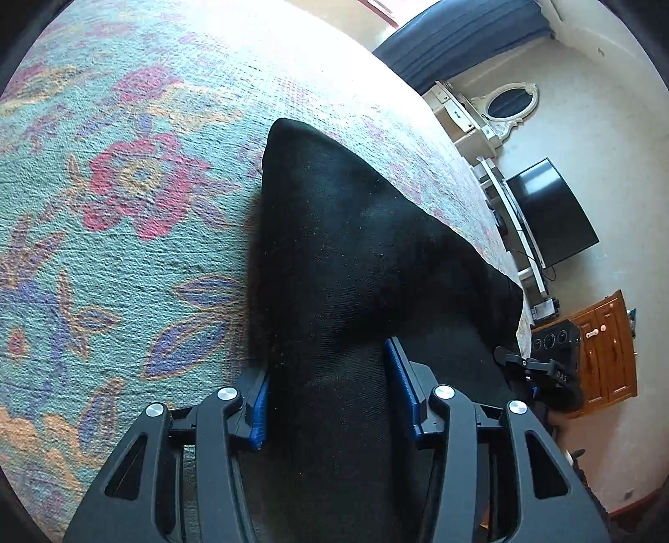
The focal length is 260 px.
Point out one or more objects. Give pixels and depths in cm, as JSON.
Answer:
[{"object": "bedspread", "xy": [126, 209], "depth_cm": 9.0}, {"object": "pants", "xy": [347, 251], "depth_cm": 13.9}]

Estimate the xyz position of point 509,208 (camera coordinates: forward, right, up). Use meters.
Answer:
(1.503, 1.302, 0.525)

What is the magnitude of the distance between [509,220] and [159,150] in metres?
2.073

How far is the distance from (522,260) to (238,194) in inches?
74.05

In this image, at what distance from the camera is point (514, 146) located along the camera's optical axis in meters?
1.755

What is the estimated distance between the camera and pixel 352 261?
0.138 meters

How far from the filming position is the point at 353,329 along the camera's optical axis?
0.127 metres

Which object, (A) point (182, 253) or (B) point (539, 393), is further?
(B) point (539, 393)

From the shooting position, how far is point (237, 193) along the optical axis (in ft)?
0.452

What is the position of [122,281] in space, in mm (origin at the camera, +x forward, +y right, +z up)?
(82, -87, -1)

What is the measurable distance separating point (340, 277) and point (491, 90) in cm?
343.3

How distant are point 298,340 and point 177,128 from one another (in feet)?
0.496

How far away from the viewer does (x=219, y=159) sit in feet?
0.449

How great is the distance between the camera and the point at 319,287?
0.416 feet

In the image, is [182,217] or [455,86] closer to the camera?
[182,217]

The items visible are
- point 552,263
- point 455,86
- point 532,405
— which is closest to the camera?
point 532,405

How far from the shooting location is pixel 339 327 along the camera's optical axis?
0.124 metres

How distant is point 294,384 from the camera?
0.101 m
